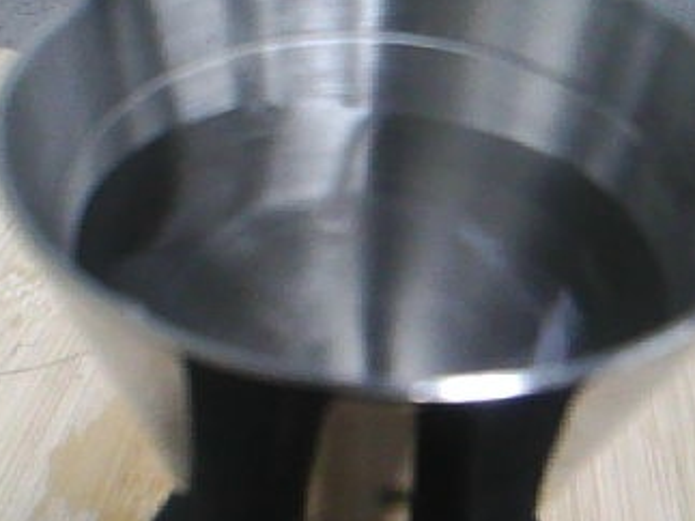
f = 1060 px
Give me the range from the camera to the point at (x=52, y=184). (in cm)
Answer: 7.1
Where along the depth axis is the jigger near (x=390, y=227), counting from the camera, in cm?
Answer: 8.7
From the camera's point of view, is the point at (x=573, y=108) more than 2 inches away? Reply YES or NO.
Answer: YES
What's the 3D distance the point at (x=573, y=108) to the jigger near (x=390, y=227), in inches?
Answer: 0.7
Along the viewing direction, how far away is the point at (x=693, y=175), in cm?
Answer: 7.5
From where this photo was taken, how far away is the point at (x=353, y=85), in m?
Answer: 0.089
